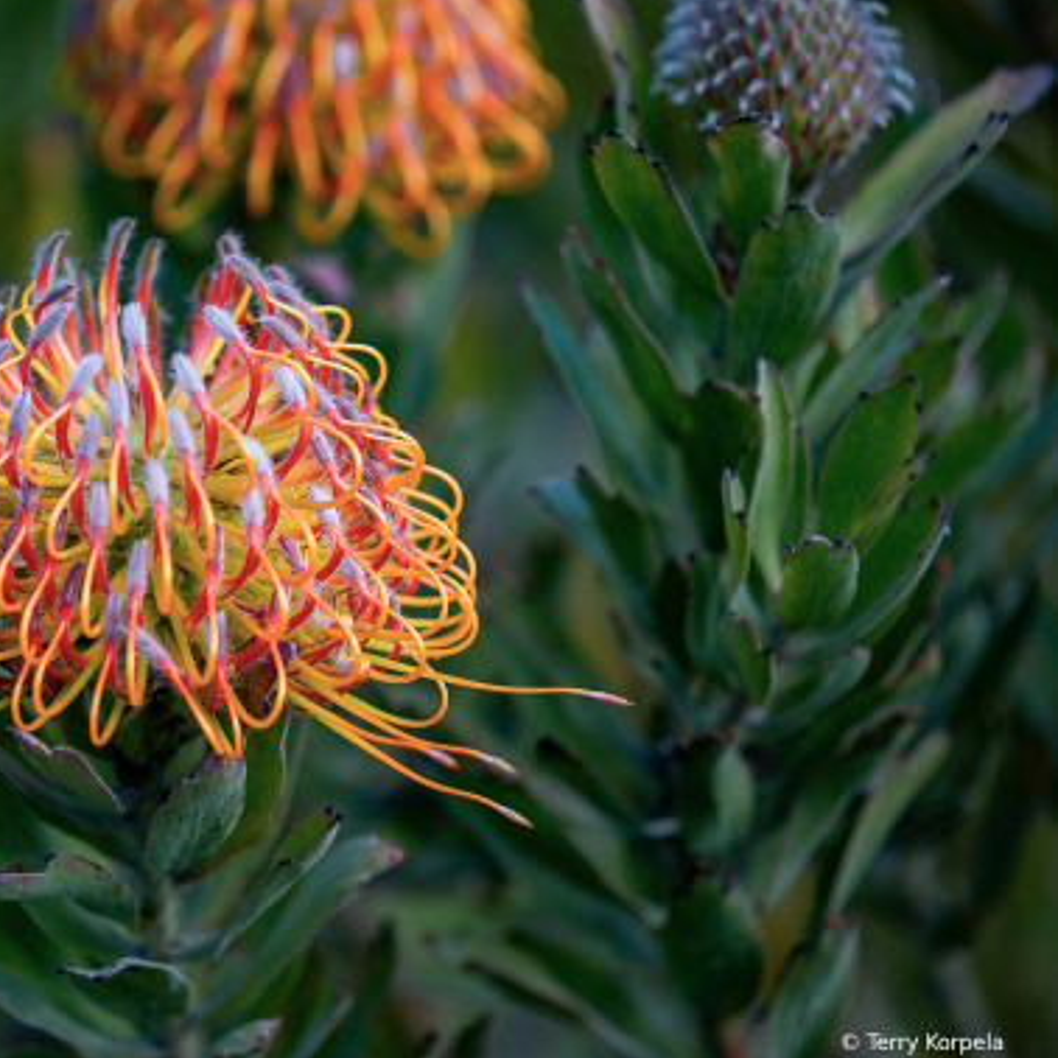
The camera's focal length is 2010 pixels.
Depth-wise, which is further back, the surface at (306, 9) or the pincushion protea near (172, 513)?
That would be the surface at (306, 9).
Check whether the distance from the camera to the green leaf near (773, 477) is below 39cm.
Yes.
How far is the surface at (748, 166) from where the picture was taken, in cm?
I'd estimate 29.7cm.
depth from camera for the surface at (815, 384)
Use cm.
The depth is 32.7cm.
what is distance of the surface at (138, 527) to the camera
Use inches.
11.2in, roughly.
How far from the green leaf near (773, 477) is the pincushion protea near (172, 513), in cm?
Around 9.1cm.
